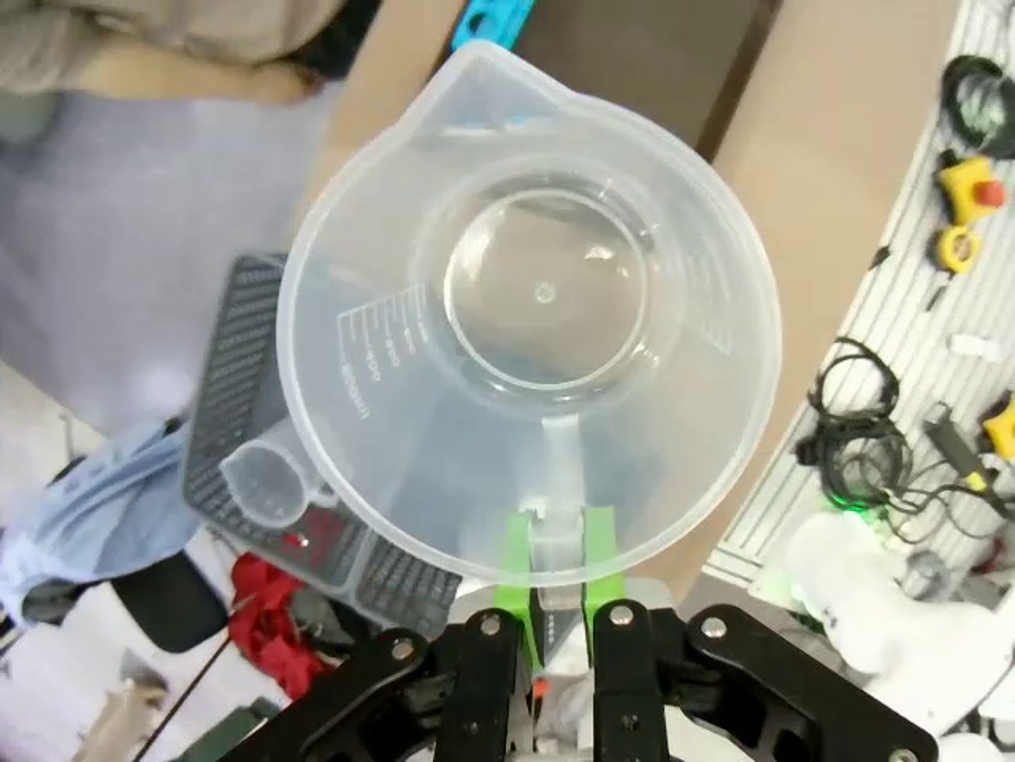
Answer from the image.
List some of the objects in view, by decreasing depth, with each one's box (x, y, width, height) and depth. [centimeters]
1. red cloth: [228, 552, 100, 148]; 161.9 cm
2. blue denim cloth: [0, 422, 200, 203]; 122.1 cm
3. black coiled cable: [796, 337, 116, 171]; 72.4 cm
4. gray plastic basket: [184, 256, 276, 381]; 61.3 cm
5. small clear measuring cup: [219, 418, 119, 111]; 59.8 cm
6. cardboard box: [306, 0, 652, 600]; 50.8 cm

